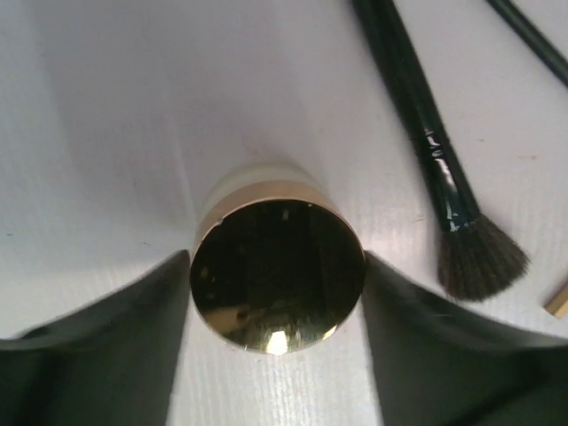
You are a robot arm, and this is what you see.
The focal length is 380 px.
Which of the point at (x=355, y=275) and the point at (x=412, y=175) is at the front, depth-wise? Answer: The point at (x=355, y=275), by the look of it.
Is the camera closer to the point at (x=455, y=372) than to the point at (x=217, y=78)? Write 1 for yes and 0 for no. Answer: 1
Give me the depth of the point at (x=138, y=240). Answer: Close to 15.8 centimeters.
